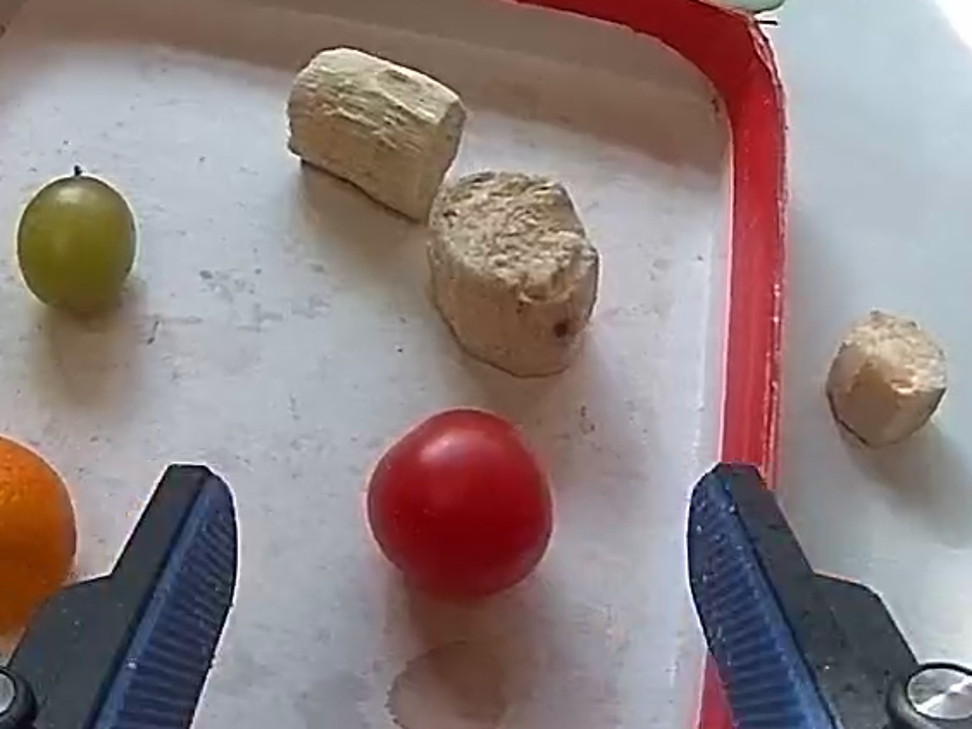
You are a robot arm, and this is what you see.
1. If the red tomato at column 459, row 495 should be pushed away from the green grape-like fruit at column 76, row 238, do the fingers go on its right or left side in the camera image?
left
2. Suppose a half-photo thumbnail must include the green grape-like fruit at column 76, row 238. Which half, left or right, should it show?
left
